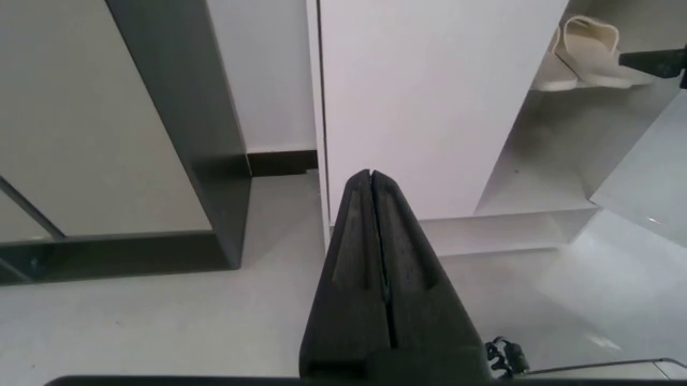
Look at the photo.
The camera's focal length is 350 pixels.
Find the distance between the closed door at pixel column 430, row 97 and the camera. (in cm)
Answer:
approx. 41.3cm
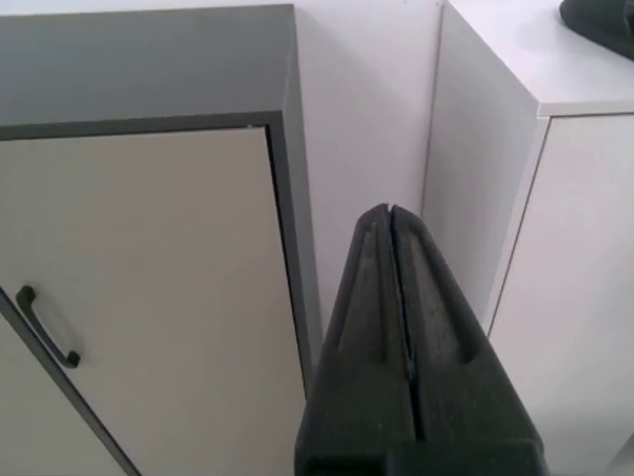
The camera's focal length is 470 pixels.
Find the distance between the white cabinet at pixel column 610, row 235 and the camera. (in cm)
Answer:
approx. 37.9cm
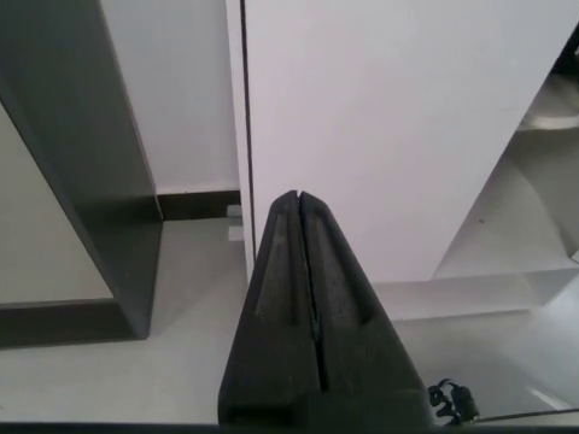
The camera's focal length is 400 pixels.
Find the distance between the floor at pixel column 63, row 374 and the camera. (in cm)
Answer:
approx. 58.1cm
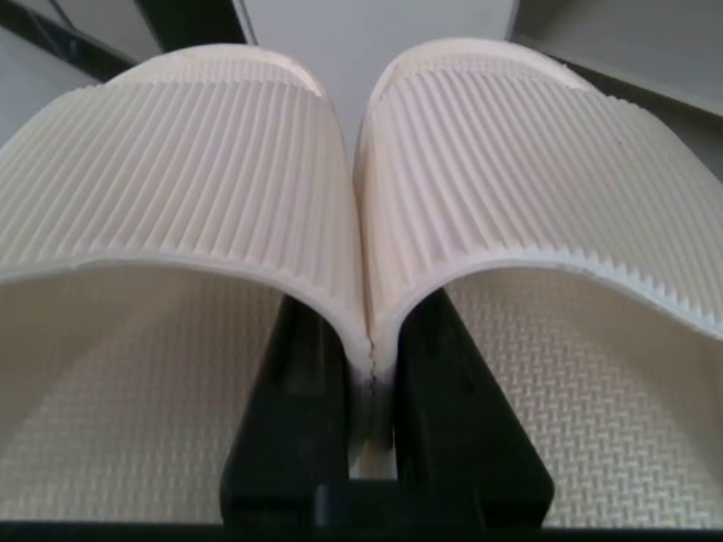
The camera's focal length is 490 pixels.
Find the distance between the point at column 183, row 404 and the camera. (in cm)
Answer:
approx. 13.2cm
